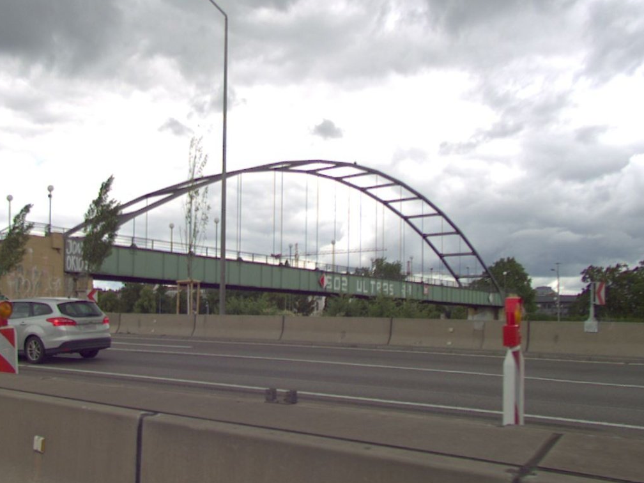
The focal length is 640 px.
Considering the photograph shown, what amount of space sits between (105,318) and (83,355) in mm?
873

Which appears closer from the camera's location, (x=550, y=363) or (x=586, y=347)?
(x=550, y=363)

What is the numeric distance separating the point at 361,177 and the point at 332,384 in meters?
65.1

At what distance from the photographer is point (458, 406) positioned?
28.6ft

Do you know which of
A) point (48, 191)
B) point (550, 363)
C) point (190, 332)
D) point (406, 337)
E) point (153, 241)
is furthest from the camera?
point (153, 241)

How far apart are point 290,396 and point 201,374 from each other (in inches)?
127

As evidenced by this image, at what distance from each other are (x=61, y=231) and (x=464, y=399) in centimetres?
3560

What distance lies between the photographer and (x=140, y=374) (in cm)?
1185

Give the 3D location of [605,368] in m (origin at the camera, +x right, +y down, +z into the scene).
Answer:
(5.42, 2.44, 13.44)

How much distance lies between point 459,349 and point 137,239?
1285 inches

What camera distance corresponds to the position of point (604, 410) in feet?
27.7

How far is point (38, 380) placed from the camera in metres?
10.8

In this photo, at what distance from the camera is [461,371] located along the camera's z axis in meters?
12.4

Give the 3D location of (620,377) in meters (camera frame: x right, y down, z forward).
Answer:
(5.03, 2.30, 11.89)

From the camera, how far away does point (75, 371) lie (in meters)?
12.1

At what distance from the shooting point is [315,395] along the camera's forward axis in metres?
9.49

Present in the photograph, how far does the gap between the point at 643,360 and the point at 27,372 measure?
1261cm

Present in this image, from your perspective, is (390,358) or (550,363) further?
(390,358)

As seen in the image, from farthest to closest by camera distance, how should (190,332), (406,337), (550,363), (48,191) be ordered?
(48,191) → (190,332) → (406,337) → (550,363)

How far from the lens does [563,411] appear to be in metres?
8.23

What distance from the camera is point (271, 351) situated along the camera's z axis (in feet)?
55.7

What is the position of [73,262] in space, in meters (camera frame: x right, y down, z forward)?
(-16.05, 1.25, 39.33)
